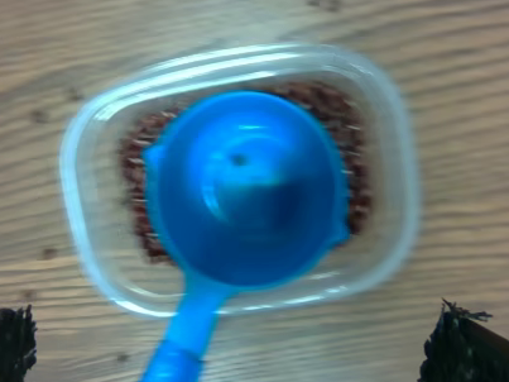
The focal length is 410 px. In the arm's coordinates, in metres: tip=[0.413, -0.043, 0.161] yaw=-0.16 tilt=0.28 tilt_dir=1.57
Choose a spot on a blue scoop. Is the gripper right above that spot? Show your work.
Blue scoop: at (248, 184)
Spot straight below the gripper: (247, 208)
Offset right in the image ≈ 0.000 m
Offset up in the image ≈ 0.013 m
Image right, in the arm's axes = (cos(yaw), sin(yaw)) = (cos(-0.16), sin(-0.16)) = (0.987, -0.159)
Image up, in the arm's axes = (-sin(yaw), cos(yaw)) = (0.159, 0.987)
Move = offset right × image right + offset up × image up = 0.000 × (0.987, -0.159) + 0.013 × (0.159, 0.987) = (0.002, 0.013) m
Goal = tip + move = (0.413, -0.043) + (0.002, 0.013) = (0.415, -0.030) m
Distance to move = √(0.002² + 0.013²) = 0.013 m
Lined up (within 0.02 m)? 0.013 < 0.02, so yes
